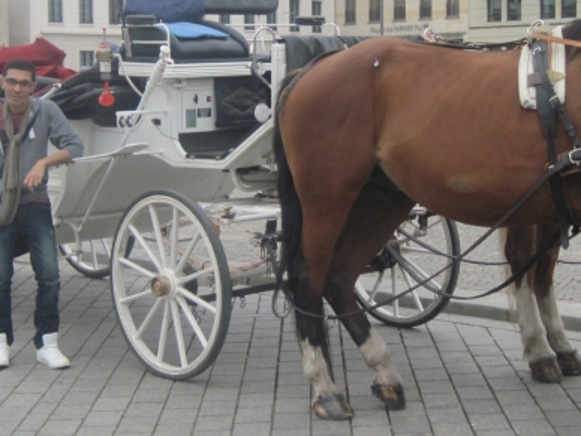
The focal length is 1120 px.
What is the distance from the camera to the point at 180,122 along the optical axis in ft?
23.2

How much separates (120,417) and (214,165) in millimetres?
1679

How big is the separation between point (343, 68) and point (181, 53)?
177cm

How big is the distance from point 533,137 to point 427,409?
1.59 m

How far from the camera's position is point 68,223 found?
7.56 metres

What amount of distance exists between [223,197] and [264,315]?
108 cm

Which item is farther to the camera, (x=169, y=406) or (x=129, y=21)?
(x=129, y=21)

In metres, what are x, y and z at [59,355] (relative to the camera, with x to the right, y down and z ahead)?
(-1.36, 0.81, 6.70)

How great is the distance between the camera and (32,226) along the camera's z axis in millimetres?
6707

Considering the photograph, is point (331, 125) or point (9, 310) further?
point (9, 310)

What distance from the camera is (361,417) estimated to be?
5669mm

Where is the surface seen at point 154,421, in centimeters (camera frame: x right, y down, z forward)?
(-67, 101, 566)

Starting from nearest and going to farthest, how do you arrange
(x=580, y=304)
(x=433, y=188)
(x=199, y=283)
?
1. (x=433, y=188)
2. (x=199, y=283)
3. (x=580, y=304)

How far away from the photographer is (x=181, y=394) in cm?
612

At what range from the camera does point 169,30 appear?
7135mm

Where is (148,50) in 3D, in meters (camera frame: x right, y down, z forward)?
(-0.95, -1.13, 7.52)

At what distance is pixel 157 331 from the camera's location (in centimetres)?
750

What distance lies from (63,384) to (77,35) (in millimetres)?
71523

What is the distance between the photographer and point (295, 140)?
5750mm

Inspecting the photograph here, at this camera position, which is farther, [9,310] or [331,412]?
[9,310]

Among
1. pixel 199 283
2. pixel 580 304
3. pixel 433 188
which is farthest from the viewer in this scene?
pixel 580 304

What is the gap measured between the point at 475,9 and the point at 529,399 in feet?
226

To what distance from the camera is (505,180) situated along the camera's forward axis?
507 cm
